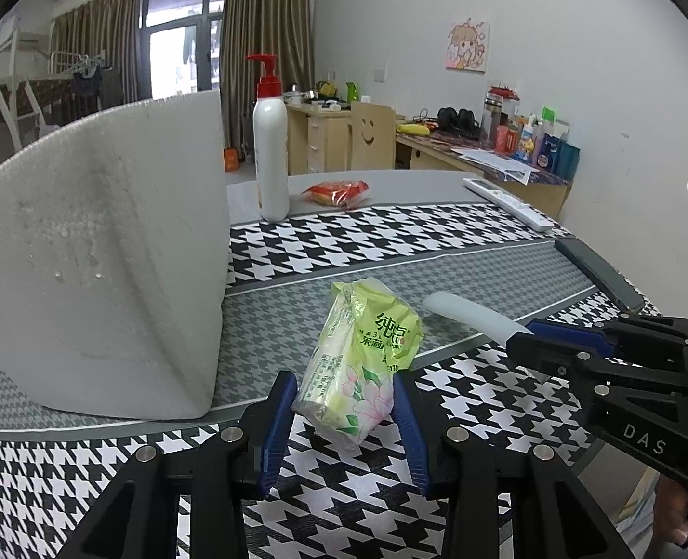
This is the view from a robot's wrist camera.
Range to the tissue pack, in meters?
~0.122 m
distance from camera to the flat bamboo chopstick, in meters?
I can't see the flat bamboo chopstick here.
